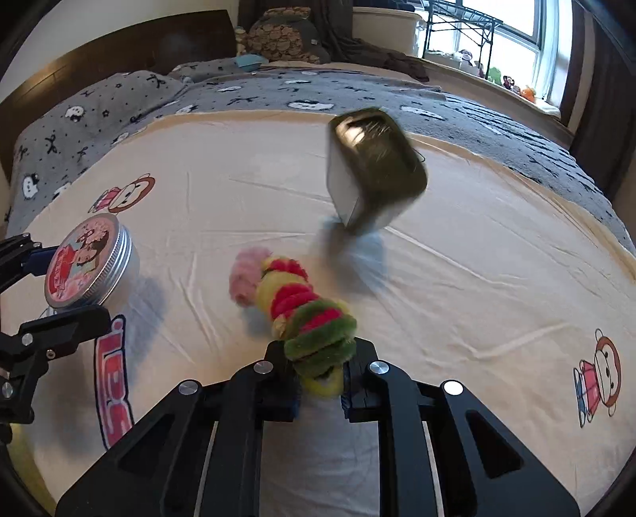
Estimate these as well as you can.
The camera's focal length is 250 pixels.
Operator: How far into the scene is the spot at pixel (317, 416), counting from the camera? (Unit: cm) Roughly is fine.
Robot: roughly 11 cm
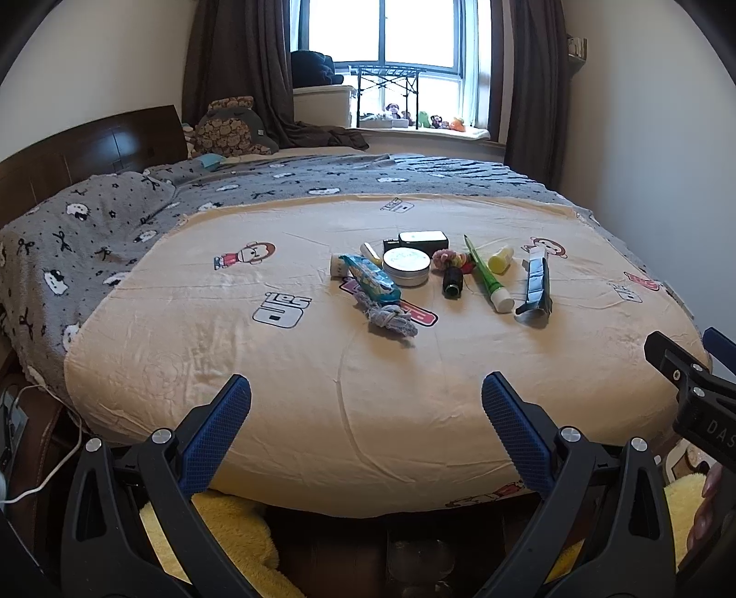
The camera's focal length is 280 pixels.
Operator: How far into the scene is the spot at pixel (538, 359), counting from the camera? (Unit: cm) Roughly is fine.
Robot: roughly 27 cm
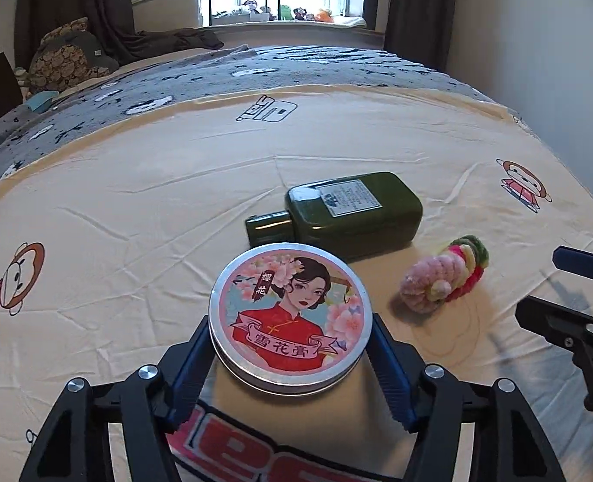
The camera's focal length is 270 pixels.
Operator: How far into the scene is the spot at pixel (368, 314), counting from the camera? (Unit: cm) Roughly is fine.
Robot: roughly 10 cm
